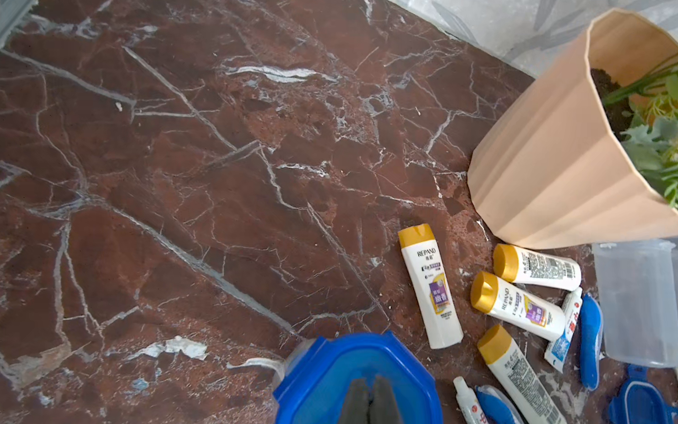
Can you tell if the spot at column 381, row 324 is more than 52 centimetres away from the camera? No
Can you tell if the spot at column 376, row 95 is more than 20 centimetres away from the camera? Yes
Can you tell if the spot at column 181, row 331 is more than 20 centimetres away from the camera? Yes
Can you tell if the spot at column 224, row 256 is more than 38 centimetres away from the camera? No
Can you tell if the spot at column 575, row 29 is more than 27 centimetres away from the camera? Yes
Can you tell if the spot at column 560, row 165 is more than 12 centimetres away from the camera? Yes
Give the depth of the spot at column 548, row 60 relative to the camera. 50.4 centimetres
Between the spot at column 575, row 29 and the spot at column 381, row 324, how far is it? 51.9 centimetres
